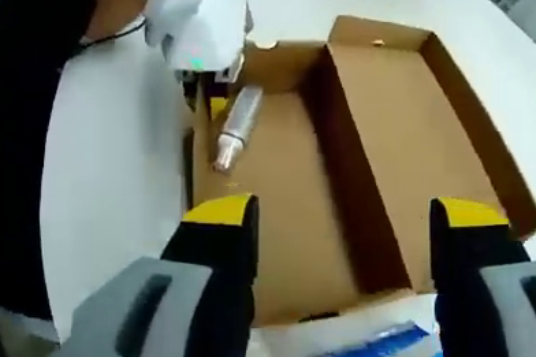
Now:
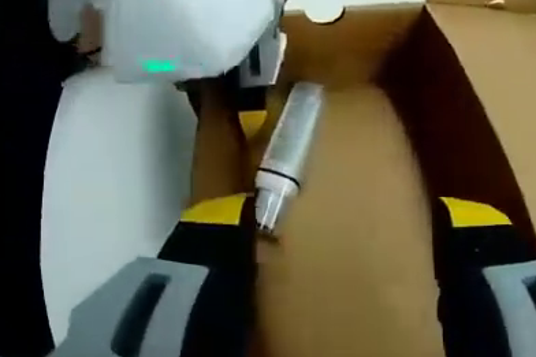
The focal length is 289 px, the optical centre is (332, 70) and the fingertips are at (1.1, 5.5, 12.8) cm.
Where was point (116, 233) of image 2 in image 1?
[110, 197]
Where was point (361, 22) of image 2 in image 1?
[288, 51]
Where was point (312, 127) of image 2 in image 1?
[255, 113]
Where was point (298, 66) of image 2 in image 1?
[249, 73]
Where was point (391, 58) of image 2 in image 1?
[308, 74]
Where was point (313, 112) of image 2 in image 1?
[256, 104]
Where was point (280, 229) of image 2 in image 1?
[231, 172]
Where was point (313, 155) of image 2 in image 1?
[253, 131]
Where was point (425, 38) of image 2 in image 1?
[327, 64]
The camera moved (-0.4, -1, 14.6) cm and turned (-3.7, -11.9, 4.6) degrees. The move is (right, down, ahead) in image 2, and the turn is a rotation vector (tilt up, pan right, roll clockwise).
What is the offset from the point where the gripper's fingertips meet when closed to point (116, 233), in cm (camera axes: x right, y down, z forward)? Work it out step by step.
Same point in image 1: (110, 197)
Lens distortion: too large to triangulate
Estimated depth: about 16.1 cm
Right of the camera: about -18.0 cm
Down from the camera: about 13.5 cm
From the fingertips = (right, down, depth) - fingertips = (-18.0, 13.5, 16.1) - (1.1, 5.5, 12.8) = (-19.1, 8.0, 3.3) cm
Would the fingertips close on that exact spot? no
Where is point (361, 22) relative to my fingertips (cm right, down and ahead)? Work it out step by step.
Same point in image 1: (288, 51)
Lens distortion: small
Corrected for the turn = (288, 51) rotated by (3.7, 11.9, -4.6) degrees = (346, 34)
Parallax in x = 346 - 361 = -15 px
Pixels from centre = 346 - 332 = 14 px
Depth = (focal length * move right - pixels from centre * move ahead) / parallax = (289 * (-0.4) - 14 * 14.6) / (-15) = (-115.6 - 204.4) / (-15) = -320 / (-15) = 21.3 cm
Right of the camera = (x - centre x) * depth / focal length = (361 - 332) * 21.3 / 289 = 2.1 cm
Down from the camera = (y - centre y) * depth / focal length = (22 - 70) * 21.3 / 289 = -3.5 cm
From the fingertips = (right, down, depth) - fingertips = (2.1, -3.5, 21.3) - (1.1, 5.5, 12.8) = (1.0, -9.0, 8.5) cm
Would the fingertips close on that exact spot? no
